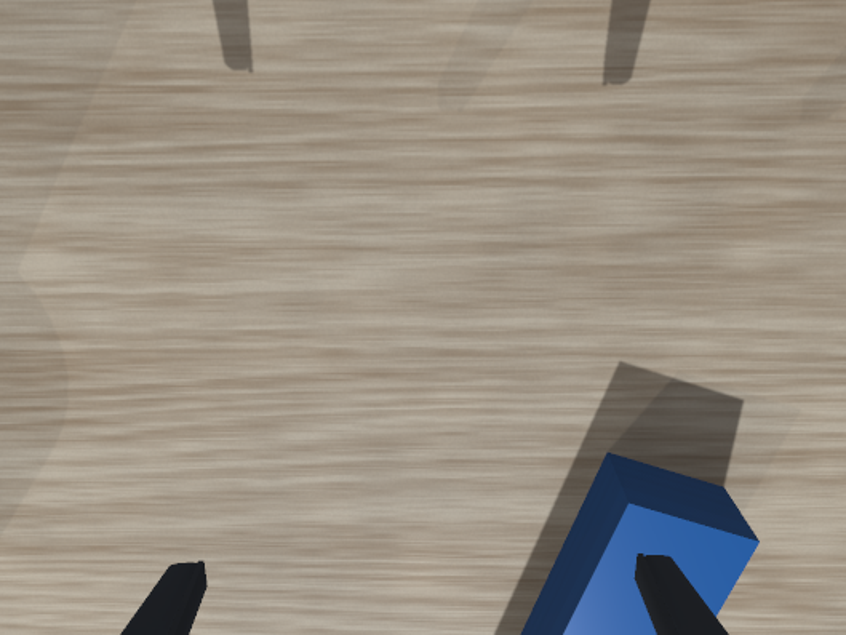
For a straight-on approach to the spot at column 163, row 66, what lateral and vertical repositioning does the gripper need first?
Answer: Left by 6.3 centimeters; up by 8.8 centimeters
Before grasping the block near column 648, row 525, does the gripper need to go left?
Answer: No
how much to move the arm left or right and up or down so it lines up with the spot at column 608, row 367
Answer: Right by 5.3 centimeters; up by 0.7 centimeters
